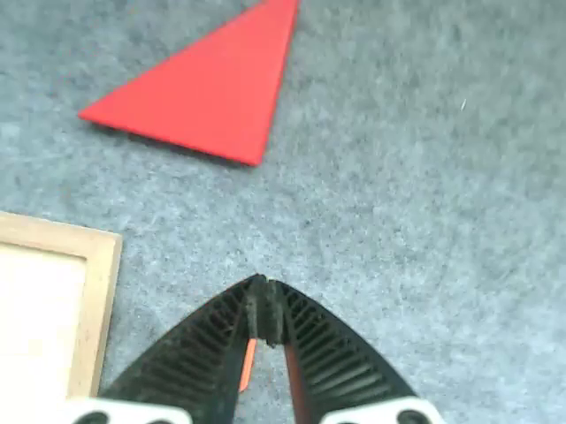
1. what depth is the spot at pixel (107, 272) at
roughly 15.6 centimeters
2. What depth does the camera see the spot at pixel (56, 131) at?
roughly 16.0 centimeters
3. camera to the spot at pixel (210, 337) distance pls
roughly 9.6 centimeters
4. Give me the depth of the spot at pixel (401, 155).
roughly 16.6 centimeters
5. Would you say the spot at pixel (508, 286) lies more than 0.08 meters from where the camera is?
yes
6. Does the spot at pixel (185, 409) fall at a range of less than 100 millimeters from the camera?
yes
